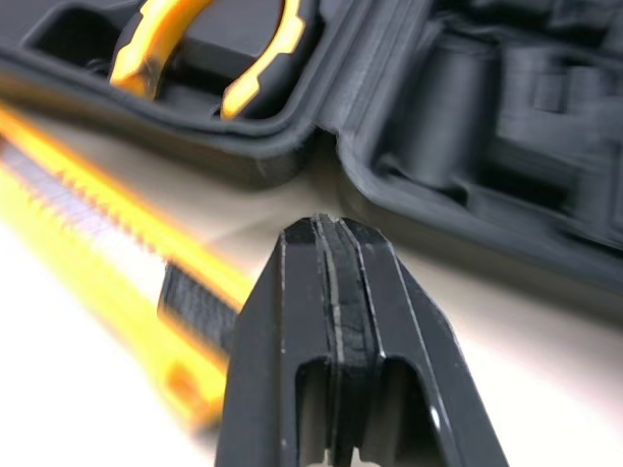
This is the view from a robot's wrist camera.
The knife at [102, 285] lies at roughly 10.7 centimeters from the camera.
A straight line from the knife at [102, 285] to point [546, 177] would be 12.9 centimeters long.
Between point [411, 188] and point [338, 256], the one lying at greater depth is point [411, 188].
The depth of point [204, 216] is 12.1 centimeters.
